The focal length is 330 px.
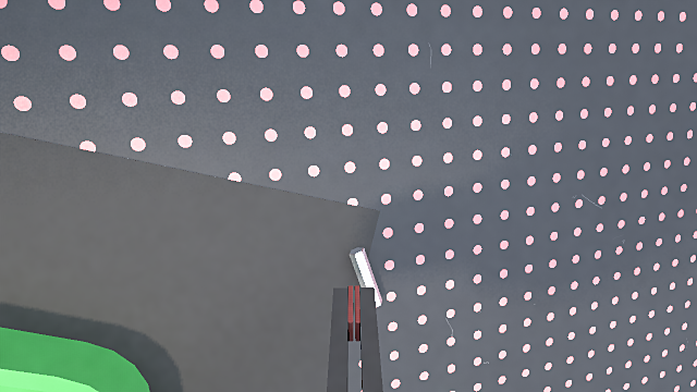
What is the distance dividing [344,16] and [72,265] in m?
0.179

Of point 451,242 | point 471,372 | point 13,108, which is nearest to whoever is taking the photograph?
point 13,108

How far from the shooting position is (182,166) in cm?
16.2

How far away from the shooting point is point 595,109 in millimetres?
222

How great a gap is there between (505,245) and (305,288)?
13.5 cm

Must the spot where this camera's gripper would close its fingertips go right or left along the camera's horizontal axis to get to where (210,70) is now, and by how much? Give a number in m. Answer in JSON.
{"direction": "left", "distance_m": 0.068}

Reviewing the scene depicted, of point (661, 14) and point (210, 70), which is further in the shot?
point (661, 14)

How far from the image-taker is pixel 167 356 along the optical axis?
0.174 meters

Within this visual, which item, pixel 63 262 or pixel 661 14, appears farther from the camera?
pixel 661 14

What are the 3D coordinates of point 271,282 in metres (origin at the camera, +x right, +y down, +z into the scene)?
(-0.042, 0.048, 0.183)

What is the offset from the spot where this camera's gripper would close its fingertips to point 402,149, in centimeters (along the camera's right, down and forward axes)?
(2.9, -6.9, 4.9)

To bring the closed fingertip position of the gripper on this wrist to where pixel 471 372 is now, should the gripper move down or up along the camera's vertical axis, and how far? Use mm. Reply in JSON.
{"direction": "down", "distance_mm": 81}

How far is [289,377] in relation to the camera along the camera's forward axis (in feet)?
0.638

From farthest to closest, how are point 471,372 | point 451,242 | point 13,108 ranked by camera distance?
point 471,372
point 451,242
point 13,108

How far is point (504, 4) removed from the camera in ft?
0.634

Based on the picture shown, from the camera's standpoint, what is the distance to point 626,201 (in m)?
0.243

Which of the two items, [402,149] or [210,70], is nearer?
[210,70]

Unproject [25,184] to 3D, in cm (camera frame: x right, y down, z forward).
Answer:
(-14.2, -0.5, 14.7)

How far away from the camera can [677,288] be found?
274mm

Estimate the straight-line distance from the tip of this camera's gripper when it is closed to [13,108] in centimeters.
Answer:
16.6

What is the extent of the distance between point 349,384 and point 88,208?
17.3cm

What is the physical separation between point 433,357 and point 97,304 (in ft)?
0.643

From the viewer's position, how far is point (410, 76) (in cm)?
18.5

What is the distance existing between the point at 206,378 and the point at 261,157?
0.125 meters

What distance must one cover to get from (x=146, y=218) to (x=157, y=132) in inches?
1.65

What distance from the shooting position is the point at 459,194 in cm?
20.5

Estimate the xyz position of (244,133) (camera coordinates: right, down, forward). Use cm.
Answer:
(-5.2, -3.2, 16.7)
